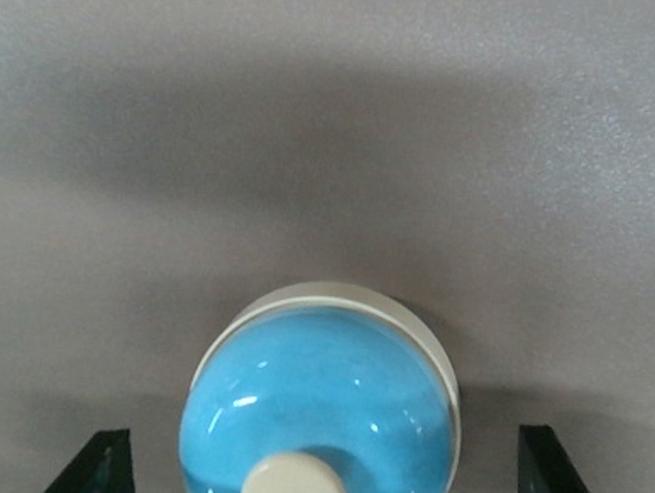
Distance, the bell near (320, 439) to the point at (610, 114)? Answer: roughly 3.6 inches
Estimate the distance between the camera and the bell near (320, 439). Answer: About 4.9 inches from the camera.
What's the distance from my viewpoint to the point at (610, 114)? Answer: About 5.5 inches from the camera.
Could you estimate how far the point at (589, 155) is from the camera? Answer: I'd estimate 5.6 inches.
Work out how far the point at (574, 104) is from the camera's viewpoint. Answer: Roughly 5.5 inches from the viewpoint.
